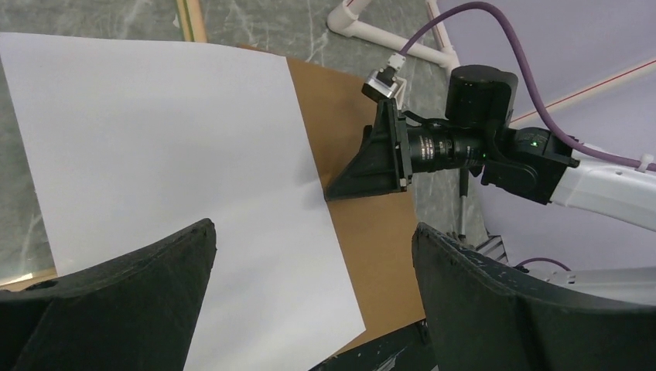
* **sensor-to-spot at pixel (x=89, y=81) distance:** 31.1 cm
* **sensor-to-spot at pixel (x=505, y=208) distance:** 77.9 cm
* **sensor-to-spot at pixel (x=353, y=262) distance:** 47.3 cm
* **sensor-to-spot at pixel (x=492, y=202) distance:** 80.2 cm
* **sensor-to-spot at pixel (x=368, y=230) distance:** 50.4 cm
* **sensor-to-spot at pixel (x=405, y=33) distance:** 70.1 cm
